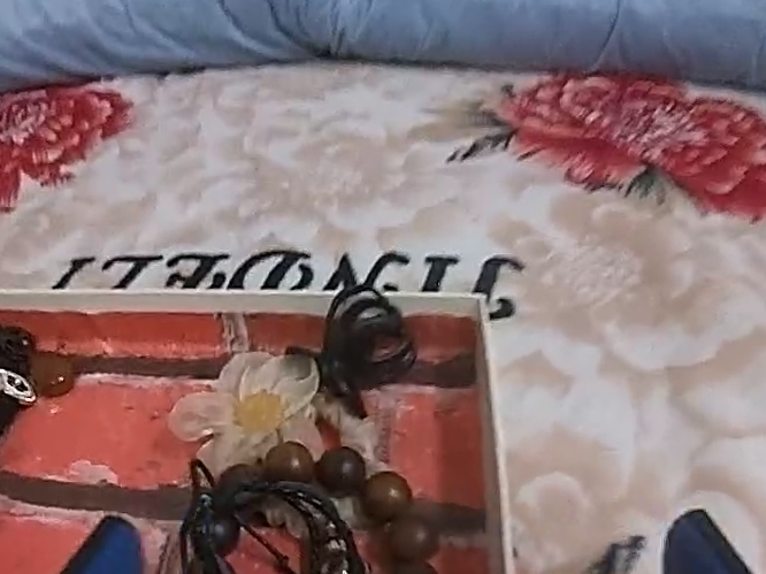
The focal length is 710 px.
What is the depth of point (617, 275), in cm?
38.9
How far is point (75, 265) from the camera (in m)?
0.42
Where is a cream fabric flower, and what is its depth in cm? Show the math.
Position in the image: (260, 406)
Edges: (171, 427), (316, 392)
Span in the image = √((316 - 171)² + (427 - 392)²) = 149 px
Real span ≈ 6.4 cm
Depth = focal length · real span / span in the image = 710 · 6.4 / 149 = 30.5 cm
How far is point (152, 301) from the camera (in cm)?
34.0
